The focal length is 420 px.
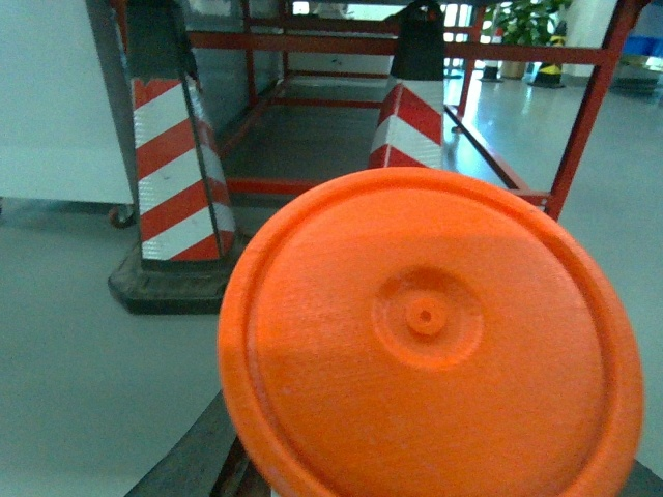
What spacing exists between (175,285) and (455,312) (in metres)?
0.998

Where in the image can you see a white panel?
[52, 104]

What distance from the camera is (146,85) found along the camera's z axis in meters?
0.835

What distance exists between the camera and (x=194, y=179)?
0.919m

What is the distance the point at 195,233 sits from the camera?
0.967 metres

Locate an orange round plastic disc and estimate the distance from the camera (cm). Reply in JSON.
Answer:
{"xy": [430, 331], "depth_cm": 7.3}

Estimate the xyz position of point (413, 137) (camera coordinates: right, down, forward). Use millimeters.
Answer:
(164, -270, 928)

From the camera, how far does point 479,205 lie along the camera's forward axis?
6.9 centimetres

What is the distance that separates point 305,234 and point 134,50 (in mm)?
931

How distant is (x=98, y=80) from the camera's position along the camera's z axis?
1080 mm

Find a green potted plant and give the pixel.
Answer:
(528, 25)

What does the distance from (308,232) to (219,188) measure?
3.232ft

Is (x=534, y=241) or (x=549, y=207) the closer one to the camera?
(x=534, y=241)

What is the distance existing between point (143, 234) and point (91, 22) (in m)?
0.554

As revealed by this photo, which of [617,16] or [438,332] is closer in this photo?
[438,332]

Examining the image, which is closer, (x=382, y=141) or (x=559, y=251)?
(x=559, y=251)

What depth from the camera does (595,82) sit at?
1123mm

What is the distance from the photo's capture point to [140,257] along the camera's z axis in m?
1.041

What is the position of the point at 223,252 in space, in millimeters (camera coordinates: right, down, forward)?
(-283, -15, 1013)

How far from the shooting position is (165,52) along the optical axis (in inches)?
32.12
